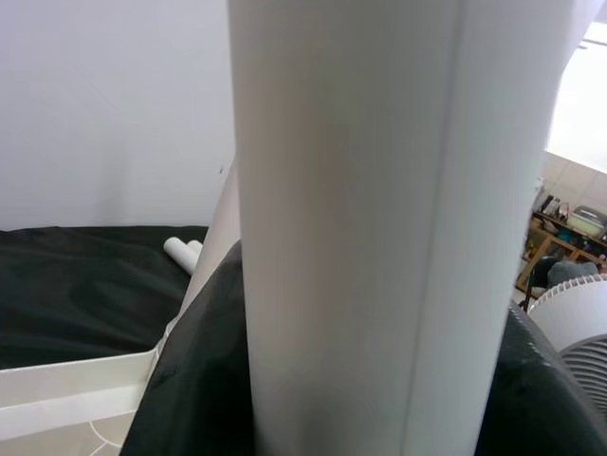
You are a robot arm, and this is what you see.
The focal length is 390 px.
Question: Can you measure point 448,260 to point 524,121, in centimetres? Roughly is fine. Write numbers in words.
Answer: two centimetres

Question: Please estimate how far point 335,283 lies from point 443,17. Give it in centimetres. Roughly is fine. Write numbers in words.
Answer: three centimetres

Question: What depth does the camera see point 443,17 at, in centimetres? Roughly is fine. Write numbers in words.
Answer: four centimetres

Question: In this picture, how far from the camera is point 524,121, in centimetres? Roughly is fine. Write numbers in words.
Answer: five centimetres

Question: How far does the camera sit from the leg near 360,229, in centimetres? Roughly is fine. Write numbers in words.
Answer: five centimetres

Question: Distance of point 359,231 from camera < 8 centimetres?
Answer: yes

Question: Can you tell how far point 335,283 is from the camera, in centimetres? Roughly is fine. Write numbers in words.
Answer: five centimetres

